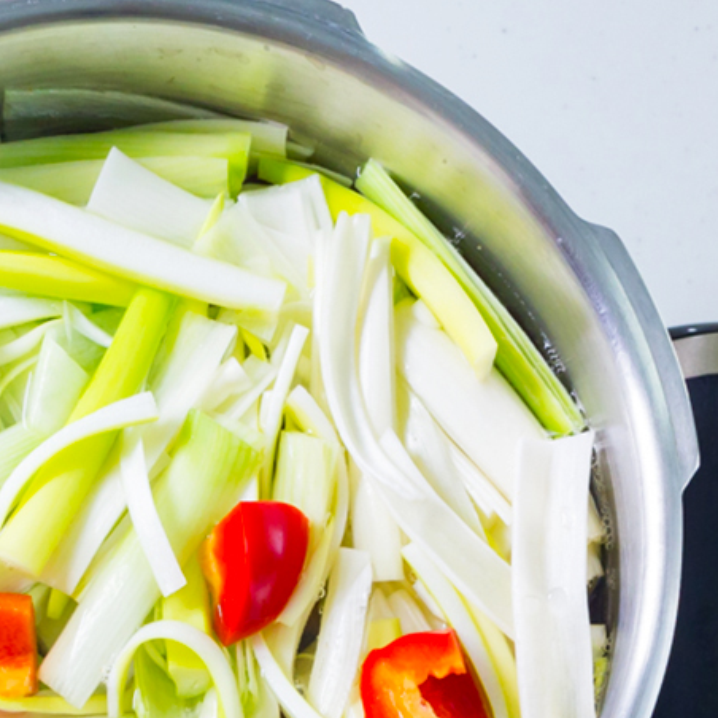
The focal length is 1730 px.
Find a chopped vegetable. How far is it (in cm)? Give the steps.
Position in the image: (253, 566)
Edges: (227, 645), (275, 502)
Apparent size = sqrt((275 - 227)^2 + (645 - 502)^2) = 151 px
True size: about 4.1 cm
Depth = focal length * true size / apparent size = 1730 * 4.1 / 151 = 47.0 cm
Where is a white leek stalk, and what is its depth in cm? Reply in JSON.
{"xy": [553, 585], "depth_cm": 48.2}
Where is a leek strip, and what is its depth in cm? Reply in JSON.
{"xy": [99, 153], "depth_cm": 51.0}
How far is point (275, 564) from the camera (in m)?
0.467
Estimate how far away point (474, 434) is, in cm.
49.5
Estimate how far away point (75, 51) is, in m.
0.486
